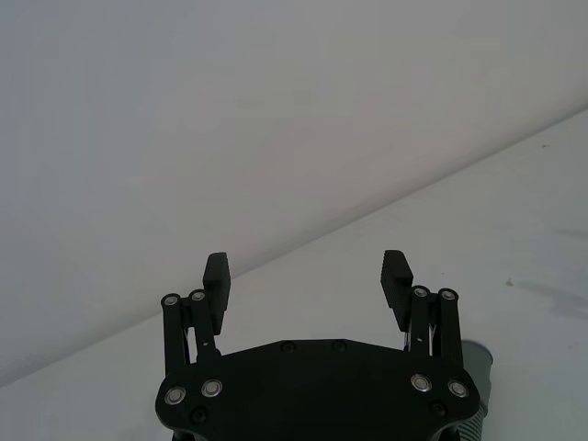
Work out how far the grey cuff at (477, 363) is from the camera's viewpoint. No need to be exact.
22 centimeters

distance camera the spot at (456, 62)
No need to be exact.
41 centimeters

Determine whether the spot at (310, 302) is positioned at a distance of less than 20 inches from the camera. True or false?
True

